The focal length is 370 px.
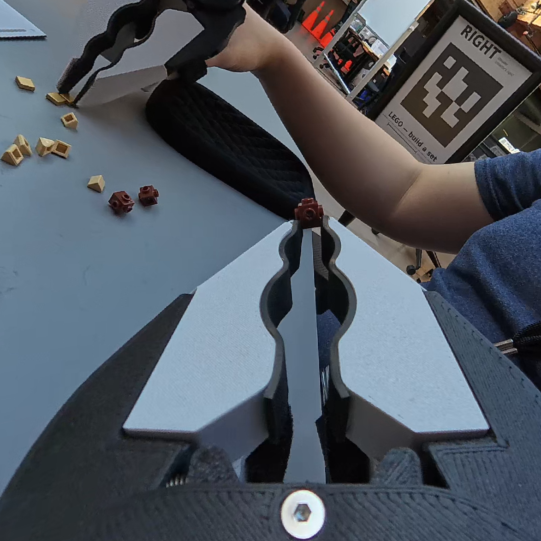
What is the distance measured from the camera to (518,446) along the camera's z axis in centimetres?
5.8

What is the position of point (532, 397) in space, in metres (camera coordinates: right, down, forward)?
(0.049, 0.024, 0.065)

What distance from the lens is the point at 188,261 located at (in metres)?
0.24

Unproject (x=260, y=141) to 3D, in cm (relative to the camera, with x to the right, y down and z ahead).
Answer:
(-0.8, -13.7, 39.2)

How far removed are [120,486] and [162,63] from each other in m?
0.27

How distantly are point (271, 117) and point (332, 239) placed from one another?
45.6 centimetres

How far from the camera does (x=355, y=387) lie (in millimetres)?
71

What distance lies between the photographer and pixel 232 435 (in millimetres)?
70

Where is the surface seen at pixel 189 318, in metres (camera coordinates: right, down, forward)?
(-0.018, 0.011, 0.092)

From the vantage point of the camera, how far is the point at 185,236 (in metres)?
0.26

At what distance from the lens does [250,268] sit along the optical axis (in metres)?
0.11

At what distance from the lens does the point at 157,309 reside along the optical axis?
0.21 m

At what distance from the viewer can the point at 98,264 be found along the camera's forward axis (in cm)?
20.2

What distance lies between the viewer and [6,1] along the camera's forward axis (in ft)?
0.96
